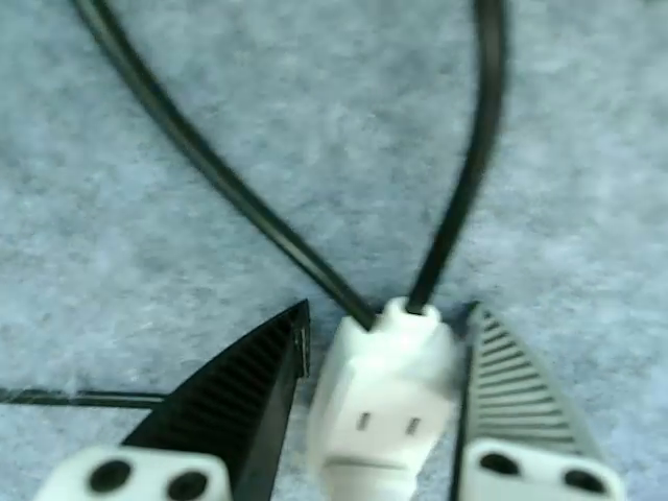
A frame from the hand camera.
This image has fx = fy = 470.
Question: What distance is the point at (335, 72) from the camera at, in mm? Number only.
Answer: 98

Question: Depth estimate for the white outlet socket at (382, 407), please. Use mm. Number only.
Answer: 119

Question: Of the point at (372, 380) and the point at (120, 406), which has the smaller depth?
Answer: point at (372, 380)

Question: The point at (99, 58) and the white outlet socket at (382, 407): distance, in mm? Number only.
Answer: 102

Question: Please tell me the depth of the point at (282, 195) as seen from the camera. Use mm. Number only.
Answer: 111

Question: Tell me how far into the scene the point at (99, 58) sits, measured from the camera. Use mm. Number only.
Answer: 99

